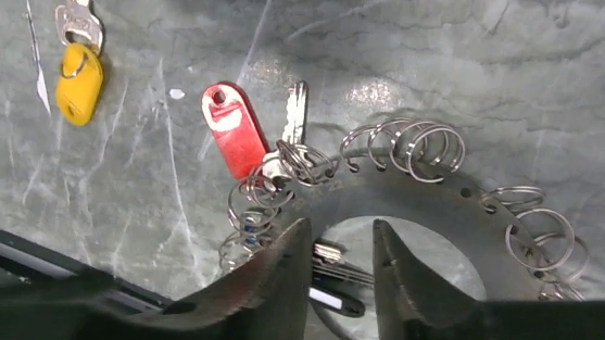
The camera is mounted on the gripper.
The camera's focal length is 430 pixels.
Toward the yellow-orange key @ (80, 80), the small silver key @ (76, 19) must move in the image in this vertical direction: down.
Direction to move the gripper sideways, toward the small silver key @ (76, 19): left.
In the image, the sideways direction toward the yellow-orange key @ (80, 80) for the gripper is left.
